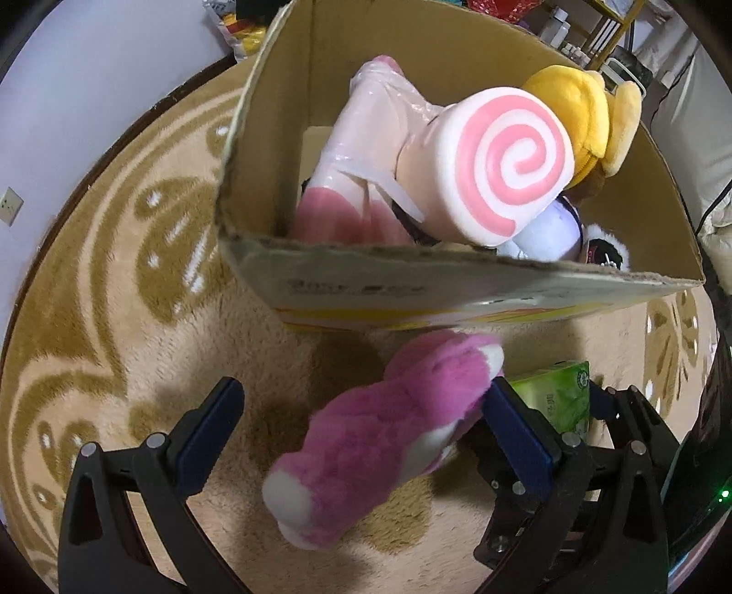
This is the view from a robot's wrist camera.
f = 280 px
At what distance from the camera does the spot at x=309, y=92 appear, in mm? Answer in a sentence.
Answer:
The depth of the spot at x=309, y=92 is 134 mm.
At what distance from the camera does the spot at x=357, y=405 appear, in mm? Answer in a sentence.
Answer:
The depth of the spot at x=357, y=405 is 88 mm.
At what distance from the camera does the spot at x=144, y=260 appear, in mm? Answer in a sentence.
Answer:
The depth of the spot at x=144, y=260 is 140 mm.
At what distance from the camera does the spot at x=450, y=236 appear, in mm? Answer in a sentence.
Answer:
The depth of the spot at x=450, y=236 is 95 mm.
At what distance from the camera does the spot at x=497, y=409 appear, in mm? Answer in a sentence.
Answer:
The depth of the spot at x=497, y=409 is 88 mm.
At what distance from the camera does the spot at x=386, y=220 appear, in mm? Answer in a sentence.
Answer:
The depth of the spot at x=386, y=220 is 92 mm.
